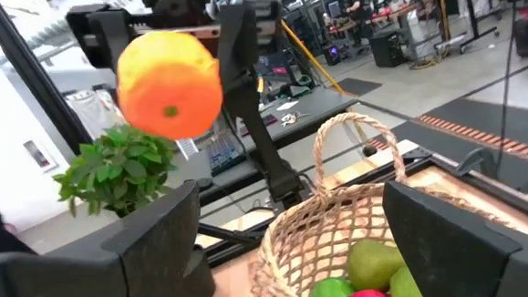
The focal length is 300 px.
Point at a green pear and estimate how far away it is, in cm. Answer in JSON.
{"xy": [399, 280], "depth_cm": 35.4}
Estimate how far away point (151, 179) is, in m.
0.55
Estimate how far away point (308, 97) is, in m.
1.33
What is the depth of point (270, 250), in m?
0.32
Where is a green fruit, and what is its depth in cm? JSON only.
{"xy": [332, 289], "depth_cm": 42.8}
